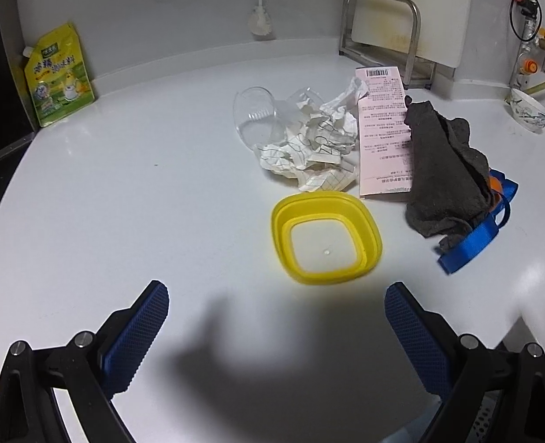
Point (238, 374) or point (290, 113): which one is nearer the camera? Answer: point (238, 374)
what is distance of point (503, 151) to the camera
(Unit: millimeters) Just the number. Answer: 287
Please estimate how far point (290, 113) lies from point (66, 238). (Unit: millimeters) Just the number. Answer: 230
